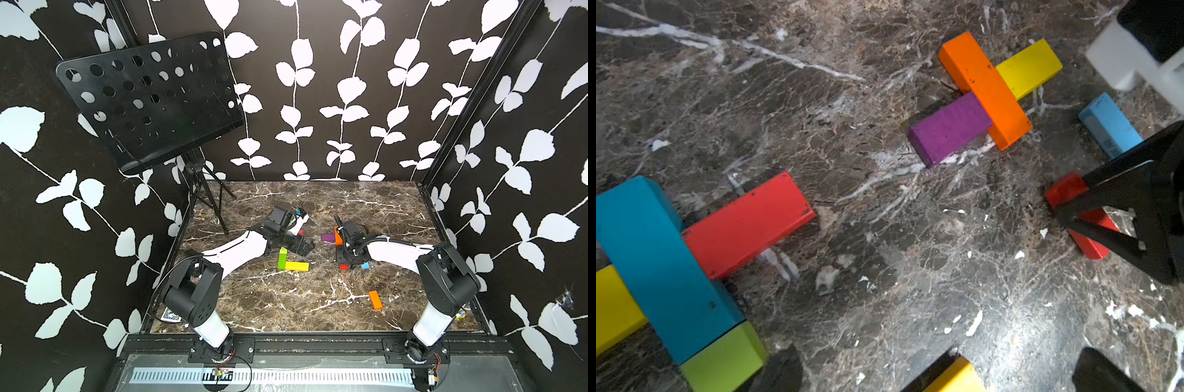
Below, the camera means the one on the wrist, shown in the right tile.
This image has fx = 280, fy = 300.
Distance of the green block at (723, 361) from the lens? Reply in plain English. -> Around 5.6 in.
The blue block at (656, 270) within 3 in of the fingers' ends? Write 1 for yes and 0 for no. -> 0
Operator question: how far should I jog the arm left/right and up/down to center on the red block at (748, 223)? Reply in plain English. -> About 4.0 in to the left and 0.2 in up.
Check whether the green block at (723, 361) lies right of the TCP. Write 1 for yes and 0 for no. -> 0
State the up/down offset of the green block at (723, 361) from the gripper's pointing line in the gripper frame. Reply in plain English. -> About 1.8 in down.
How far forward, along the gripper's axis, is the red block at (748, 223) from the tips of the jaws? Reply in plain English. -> Estimated 2.9 in.
